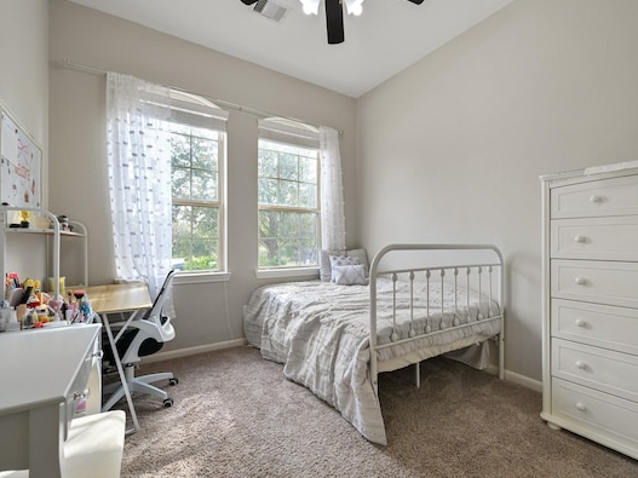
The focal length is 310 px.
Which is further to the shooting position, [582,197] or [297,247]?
[297,247]

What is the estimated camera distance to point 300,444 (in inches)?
63.6

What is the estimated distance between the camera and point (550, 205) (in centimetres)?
157

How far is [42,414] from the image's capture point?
663 mm

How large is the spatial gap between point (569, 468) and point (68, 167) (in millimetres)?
3582

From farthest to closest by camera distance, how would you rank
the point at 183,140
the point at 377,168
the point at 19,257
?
the point at 377,168 → the point at 183,140 → the point at 19,257

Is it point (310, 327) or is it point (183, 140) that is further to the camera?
point (183, 140)

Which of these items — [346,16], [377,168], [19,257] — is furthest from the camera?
[377,168]

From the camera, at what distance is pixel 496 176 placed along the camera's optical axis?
89.6 inches

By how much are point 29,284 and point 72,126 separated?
1561mm

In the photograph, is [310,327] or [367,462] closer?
[367,462]

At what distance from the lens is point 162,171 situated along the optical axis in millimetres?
2721

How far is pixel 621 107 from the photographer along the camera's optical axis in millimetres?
1637

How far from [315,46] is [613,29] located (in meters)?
2.18

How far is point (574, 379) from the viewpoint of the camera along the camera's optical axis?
1.49m

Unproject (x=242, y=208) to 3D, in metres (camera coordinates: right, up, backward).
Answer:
(-0.74, 0.30, -3.14)

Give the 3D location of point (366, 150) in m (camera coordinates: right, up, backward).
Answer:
(0.59, 1.07, -3.68)

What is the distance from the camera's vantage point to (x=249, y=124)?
3156 mm

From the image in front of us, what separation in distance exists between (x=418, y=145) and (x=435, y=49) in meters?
0.87

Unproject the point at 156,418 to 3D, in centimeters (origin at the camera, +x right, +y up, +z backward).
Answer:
(-93, -104, -193)

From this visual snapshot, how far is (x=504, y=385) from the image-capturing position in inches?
83.0

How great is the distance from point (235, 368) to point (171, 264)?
1.03 m

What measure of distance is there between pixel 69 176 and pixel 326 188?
221cm
